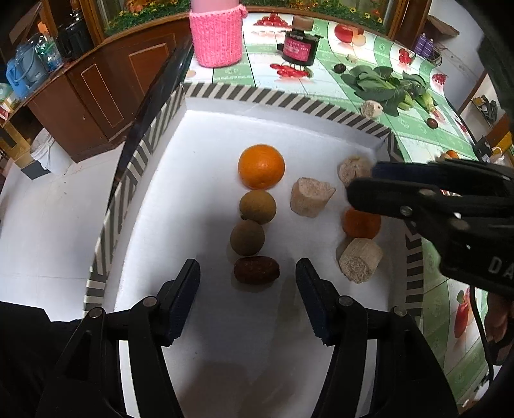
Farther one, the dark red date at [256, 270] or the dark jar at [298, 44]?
the dark jar
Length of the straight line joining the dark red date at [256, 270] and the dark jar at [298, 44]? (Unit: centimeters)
32.8 cm
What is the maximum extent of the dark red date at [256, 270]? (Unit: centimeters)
2.9 cm
